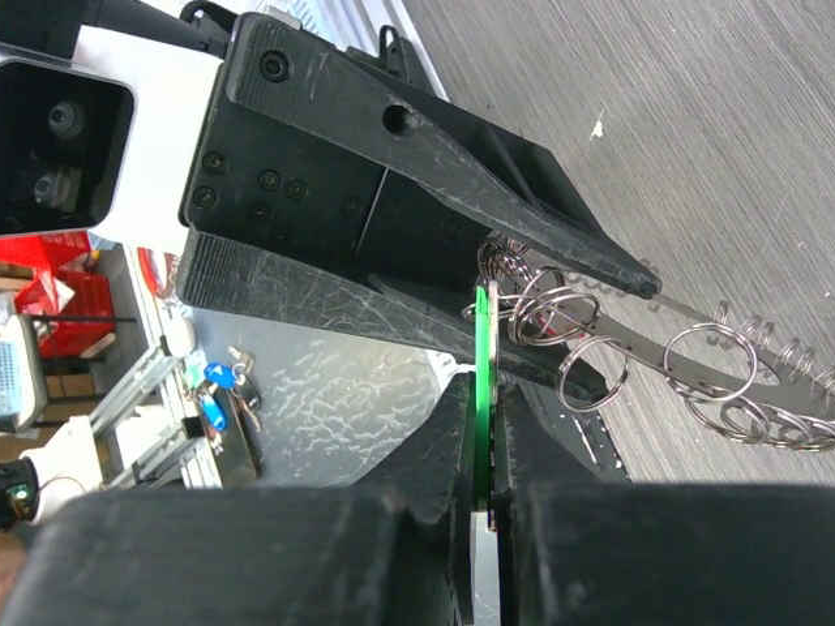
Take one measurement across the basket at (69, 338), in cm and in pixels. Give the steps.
Actual size ≈ 40.1 cm
Opposite edges: (60, 270), (68, 355)
Size in the image = sqrt((68 - 60)^2 + (355 - 270)^2) = 85 px
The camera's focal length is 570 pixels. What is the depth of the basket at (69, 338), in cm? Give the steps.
Depth = focal length * actual size / size in the image = 570 * 40.1 / 85 = 268.9 cm
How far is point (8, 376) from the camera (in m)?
2.13
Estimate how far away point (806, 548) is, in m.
0.03
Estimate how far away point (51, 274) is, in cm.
254.0
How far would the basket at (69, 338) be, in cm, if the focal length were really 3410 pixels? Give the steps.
Depth = focal length * actual size / size in the image = 3410 * 40.1 / 85 = 1608.7 cm
